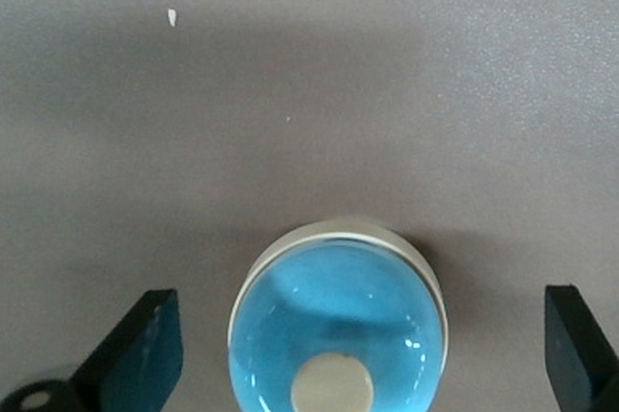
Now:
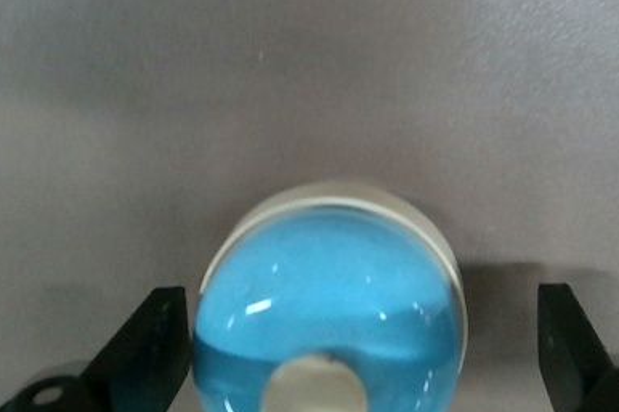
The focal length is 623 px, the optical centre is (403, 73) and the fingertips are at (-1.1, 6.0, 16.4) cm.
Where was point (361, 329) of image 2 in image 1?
[366, 333]
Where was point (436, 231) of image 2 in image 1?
[422, 258]
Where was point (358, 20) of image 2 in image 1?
[345, 60]
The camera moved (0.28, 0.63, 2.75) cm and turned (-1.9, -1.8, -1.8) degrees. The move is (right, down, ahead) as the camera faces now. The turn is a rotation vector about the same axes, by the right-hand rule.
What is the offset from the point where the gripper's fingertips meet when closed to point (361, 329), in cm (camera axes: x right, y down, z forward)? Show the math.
In image 1: (366, 333)
Lens distortion: small
With the camera's turn undone = (366, 333) rotated by (1.9, 1.8, 1.8) degrees = (378, 308)
Parallax in y = 308 − 329 = -21 px
Pixels from centre = 308 − 73 = 235 px
Depth = (focal length × move down − pixels from centre × move ahead) / parallax = (623 × 0.63 − 235 × 2.75) / (-21) = (392.49 − 646.25) / (-21) = -253.76 / (-21) = 12.1 cm
Right of the camera = (x − centre x) × depth / focal length = (361 − 403) × 12.1 / 623 = -0.8 cm
Down from the camera = (y − centre y) × depth / focal length = (329 − 73) × 12.1 / 623 = 5.0 cm
From the fingertips = (right, down, depth) − fingertips = (-0.8, 5.0, 12.1) − (-1.1, 6.0, 16.4) = (0.3, -1.0, -4.3) cm
Between the fingers? maybe
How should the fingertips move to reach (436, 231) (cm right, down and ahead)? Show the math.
In image 1: (422, 258)
Lens distortion: small
With the camera's turn undone = (422, 258) rotated by (1.9, 1.8, 1.8) degrees = (436, 237)
Parallax in y = 237 − 231 = 6 px, too small to triangulate
Estimated depth ≈ 15.1 cm
Right of the camera = (x − centre x) × depth / focal length = (436 − 403) × 15.1 / 623 = 0.8 cm
Down from the camera = (y − centre y) × depth / focal length = (231 − 73) × 15.1 / 623 = 3.8 cm
From the fingertips = (right, down, depth) − fingertips = (0.8, 3.8, 15.1) − (-1.1, 6.0, 16.4) = (1.9, -2.2, -1.3) cm
Between the fingers? no
